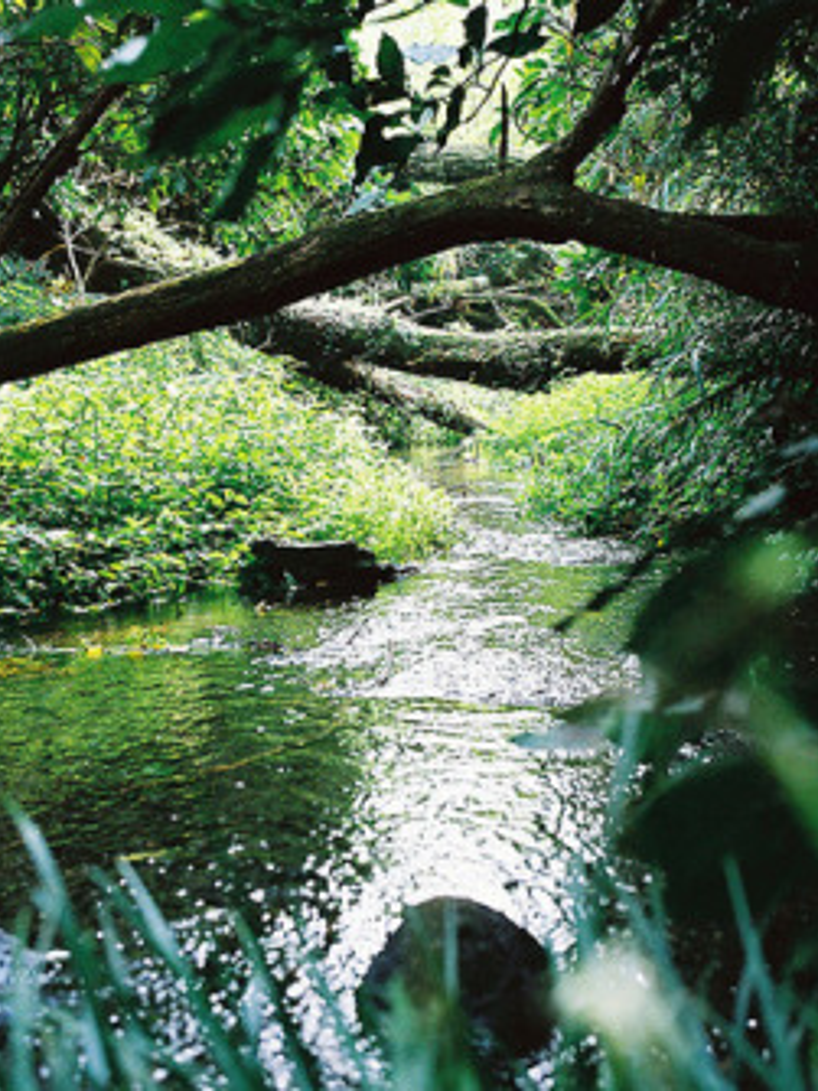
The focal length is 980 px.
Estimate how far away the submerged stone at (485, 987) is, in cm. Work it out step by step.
Edge pixels: (366, 969), (553, 1021)
Physical span ≈ 33.5 cm
Apparent span = √((553 - 366)² + (1021 - 969)²) = 194 px
Distance from the camera = focal length × physical span / apparent span = 980 × 33.5 / 194 = 169.2 cm
